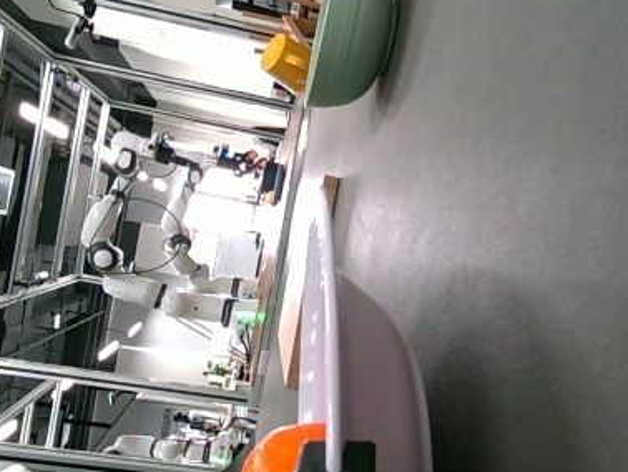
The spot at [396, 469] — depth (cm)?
From the lens, the spot at [396, 469] is about 15.9 centimetres away.
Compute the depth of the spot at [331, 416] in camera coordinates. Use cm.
The distance between the lens and the spot at [331, 416] is 15.1 centimetres.
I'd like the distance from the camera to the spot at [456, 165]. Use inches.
The spot at [456, 165] appears at a camera distance of 10.8 inches.
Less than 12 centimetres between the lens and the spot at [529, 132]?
No
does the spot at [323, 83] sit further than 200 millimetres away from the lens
Yes
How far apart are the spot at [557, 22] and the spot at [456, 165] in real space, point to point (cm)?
A straight line from the spot at [557, 22] to the spot at [456, 165] would be 8.7 centimetres long.
